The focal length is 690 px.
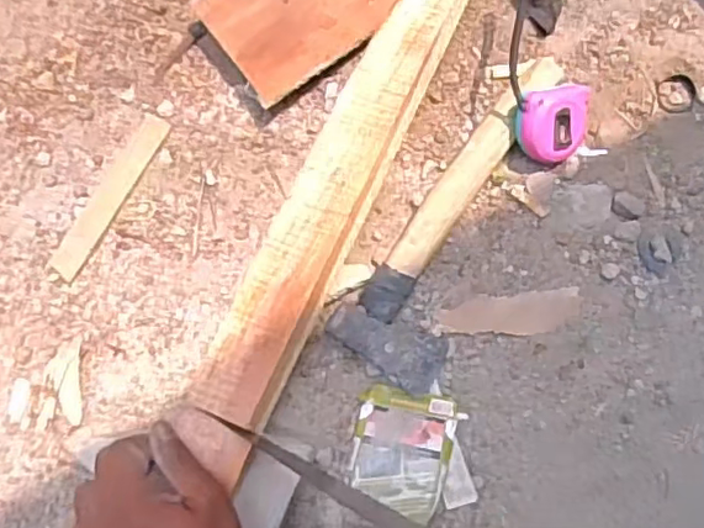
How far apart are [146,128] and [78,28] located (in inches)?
4.77

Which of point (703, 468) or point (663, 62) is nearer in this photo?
point (703, 468)

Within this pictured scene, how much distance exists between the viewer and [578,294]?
60.0 centimetres

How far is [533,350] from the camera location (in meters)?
0.603

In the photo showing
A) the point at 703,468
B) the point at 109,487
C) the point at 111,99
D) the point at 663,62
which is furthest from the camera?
the point at 111,99

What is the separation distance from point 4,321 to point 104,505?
0.262 metres

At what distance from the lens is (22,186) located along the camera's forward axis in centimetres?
71.2

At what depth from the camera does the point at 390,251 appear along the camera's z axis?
635 millimetres

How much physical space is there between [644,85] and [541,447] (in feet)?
1.161

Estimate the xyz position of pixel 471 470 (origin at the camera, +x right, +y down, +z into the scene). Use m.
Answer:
(0.107, 0.178, 0.593)

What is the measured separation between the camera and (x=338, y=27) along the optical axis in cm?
64.7

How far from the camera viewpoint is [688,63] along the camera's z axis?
0.623m

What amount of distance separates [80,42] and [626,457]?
2.092ft

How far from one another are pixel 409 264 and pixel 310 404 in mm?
149

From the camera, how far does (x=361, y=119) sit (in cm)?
56.9

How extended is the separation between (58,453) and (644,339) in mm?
518

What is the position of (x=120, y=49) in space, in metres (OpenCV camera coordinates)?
(-0.213, -0.206, 0.713)

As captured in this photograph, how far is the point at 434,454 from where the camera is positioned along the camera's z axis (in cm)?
59.2

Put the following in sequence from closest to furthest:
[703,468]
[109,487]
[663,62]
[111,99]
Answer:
[109,487]
[703,468]
[663,62]
[111,99]

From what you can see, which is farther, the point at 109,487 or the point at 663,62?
the point at 663,62

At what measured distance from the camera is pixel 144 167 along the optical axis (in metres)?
0.693

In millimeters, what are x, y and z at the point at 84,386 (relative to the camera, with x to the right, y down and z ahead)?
(-223, 106, 656)
